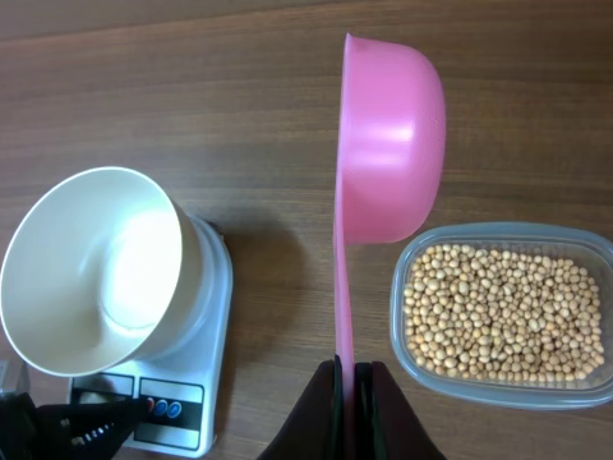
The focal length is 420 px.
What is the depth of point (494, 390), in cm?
26.9
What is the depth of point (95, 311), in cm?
38.1
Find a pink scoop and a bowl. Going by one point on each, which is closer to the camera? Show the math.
Pink scoop: pixel (391, 119), depth: about 11.5 cm
Bowl: pixel (556, 242), depth: about 28.8 cm
Depths: 11.5 < 28.8
Closer: pink scoop
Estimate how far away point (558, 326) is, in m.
0.30
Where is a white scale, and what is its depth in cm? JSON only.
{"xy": [173, 378], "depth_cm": 36.8}
